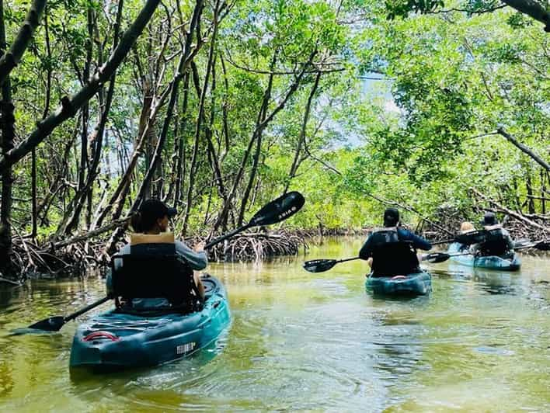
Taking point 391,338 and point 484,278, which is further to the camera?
point 484,278

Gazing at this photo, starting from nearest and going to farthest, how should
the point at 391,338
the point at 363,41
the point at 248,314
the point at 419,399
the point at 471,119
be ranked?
1. the point at 419,399
2. the point at 391,338
3. the point at 248,314
4. the point at 471,119
5. the point at 363,41

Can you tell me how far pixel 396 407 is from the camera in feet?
9.61

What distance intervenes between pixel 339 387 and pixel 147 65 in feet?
31.4

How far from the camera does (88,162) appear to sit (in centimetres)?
936

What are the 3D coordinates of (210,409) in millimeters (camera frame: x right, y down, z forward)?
(-340, 1076, 2922)

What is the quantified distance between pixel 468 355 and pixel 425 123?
5.47 meters

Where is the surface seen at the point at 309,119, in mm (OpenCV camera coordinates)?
(1246, -3122, 19875)

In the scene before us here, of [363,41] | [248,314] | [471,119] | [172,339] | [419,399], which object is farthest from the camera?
[363,41]

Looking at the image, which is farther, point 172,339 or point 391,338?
point 391,338

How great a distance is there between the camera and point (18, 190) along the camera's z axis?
44.5 feet

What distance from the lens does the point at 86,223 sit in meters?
10.5

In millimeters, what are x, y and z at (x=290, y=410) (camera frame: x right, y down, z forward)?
(84, 1072, 2900)

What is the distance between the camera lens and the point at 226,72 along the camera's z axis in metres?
13.6

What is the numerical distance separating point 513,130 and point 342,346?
691cm

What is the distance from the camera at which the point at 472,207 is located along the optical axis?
54.0 feet

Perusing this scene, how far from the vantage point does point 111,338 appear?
3.43 meters

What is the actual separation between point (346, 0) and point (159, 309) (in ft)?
34.4

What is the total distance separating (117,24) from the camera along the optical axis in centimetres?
663

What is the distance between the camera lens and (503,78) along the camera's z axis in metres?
13.0

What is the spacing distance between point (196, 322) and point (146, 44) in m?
7.89

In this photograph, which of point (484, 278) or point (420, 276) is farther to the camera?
point (484, 278)

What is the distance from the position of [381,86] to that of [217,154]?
630cm
